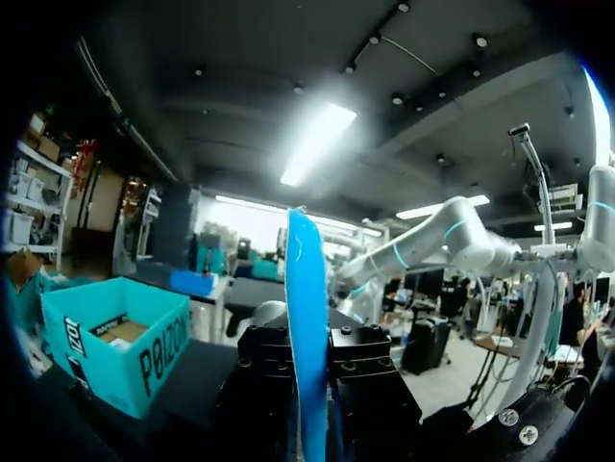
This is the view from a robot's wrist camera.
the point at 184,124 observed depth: 8.4ft
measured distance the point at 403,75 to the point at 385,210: 12.3ft
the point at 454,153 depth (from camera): 8.4ft
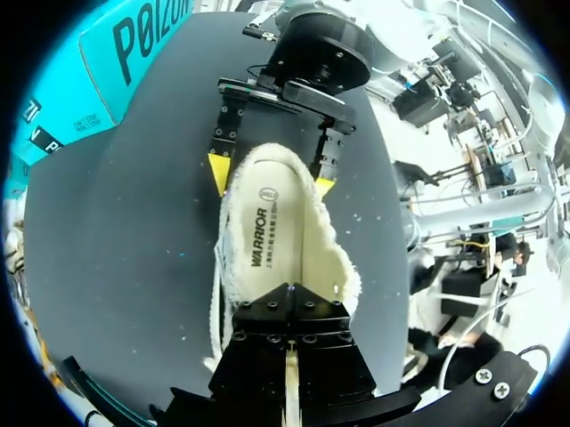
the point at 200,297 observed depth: 0.5ft
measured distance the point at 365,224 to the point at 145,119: 1.0ft
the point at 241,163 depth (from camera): 0.5ft
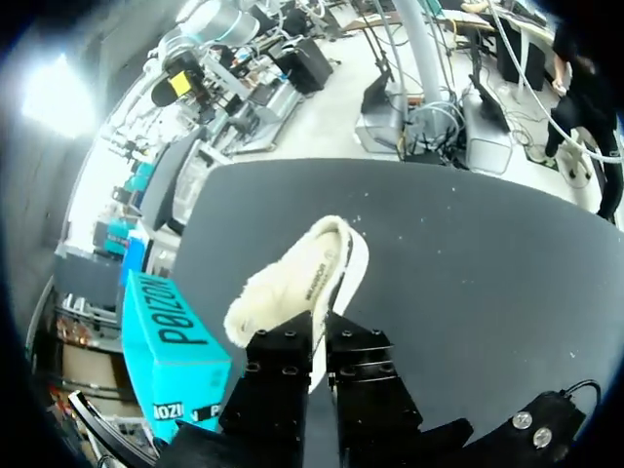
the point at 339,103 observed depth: 5.0ft
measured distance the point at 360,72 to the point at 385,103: 4.2ft
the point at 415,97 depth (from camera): 2.9ft
